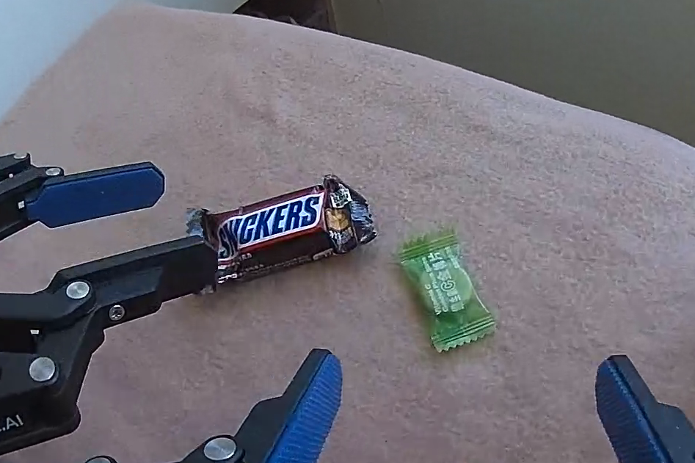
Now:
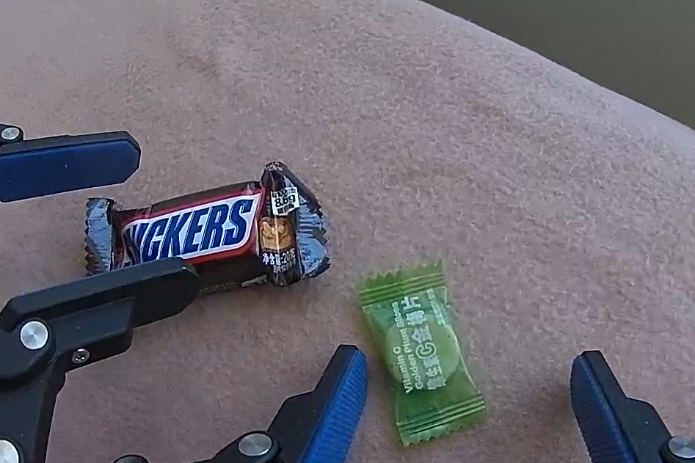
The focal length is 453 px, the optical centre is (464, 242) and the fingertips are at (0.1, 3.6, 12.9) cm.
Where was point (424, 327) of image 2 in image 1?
[445, 271]
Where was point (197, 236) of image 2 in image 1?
[281, 222]
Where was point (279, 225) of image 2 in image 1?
[338, 214]
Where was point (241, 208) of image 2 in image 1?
[312, 201]
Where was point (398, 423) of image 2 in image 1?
[432, 337]
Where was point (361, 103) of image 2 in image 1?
[385, 132]
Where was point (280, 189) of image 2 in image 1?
[336, 190]
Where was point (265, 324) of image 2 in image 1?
[332, 283]
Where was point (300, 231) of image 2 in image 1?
[353, 217]
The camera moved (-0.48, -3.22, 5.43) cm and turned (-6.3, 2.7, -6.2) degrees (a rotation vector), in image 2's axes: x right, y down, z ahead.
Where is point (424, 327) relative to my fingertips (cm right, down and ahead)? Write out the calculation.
In image 1: (445, 271)
Lens distortion: small
Without the rotation = (445, 271) rotated by (6.3, -2.7, 6.2) degrees = (423, 218)
Parallax in y = 218 − 327 = -109 px
Pixels from centre = 218 − 242 = -24 px
Depth = (focal length × move down − pixels from centre × move ahead) / parallax = (453 × (-3.22) − (-24) × 5.43) / (-109) = (-1458.66 − (-130.32)) / (-109) = -1328.34 / (-109) = 12.2 cm
Right of the camera = (x − centre x) × depth / focal length = (424 − 464) × 12.2 / 453 = -1.1 cm
Down from the camera = (y − centre y) × depth / focal length = (327 − 242) × 12.2 / 453 = 2.3 cm
From the fingertips = (right, down, depth) − fingertips = (-1.1, 2.3, 12.2) − (0.1, 3.6, 12.9) = (-1.2, -1.3, -0.7) cm
Would closing now pinch that exact spot? maybe
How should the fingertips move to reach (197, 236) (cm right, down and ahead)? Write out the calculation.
In image 1: (281, 222)
Lens distortion: noticeable, but triangulation still works here
Without the rotation = (281, 222) rotated by (6.3, -2.7, 6.2) degrees = (259, 149)
Parallax in y = 149 − 236 = -87 px
Pixels from centre = 149 − 242 = -93 px
Depth = (focal length × move down − pixels from centre × move ahead) / parallax = (453 × (-3.22) − (-93) × 5.43) / (-87) = (-1458.66 − (-504.99)) / (-87) = -953.67 / (-87) = 11.0 cm
Right of the camera ≈ -7.4 cm
Down from the camera ≈ -0.2 cm
From the fingertips = (right, down, depth) − fingertips = (-7.4, -0.2, 11.0) − (0.1, 3.6, 12.9) = (-7.5, -3.8, -1.9) cm
Would closing now pinch that exact spot? no
